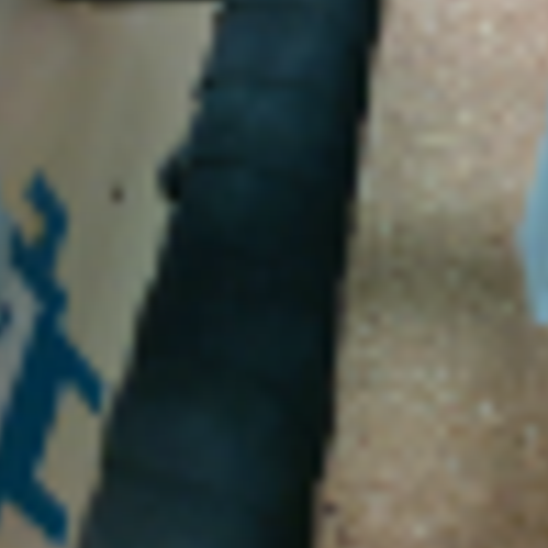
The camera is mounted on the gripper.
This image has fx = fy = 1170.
Which is closest to the camera between the point at [117, 274] and the thick black bar near [240, 307]?
Answer:
The thick black bar near [240, 307], it seems.
distance camera the point at [285, 508]
[centimetres]
Answer:
About 15.4cm from the camera.
depth of the point at [385, 341]
[centimetres]
Answer:
Close to 33.5cm.
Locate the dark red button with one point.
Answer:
This image doesn't seem to have a dark red button in it.
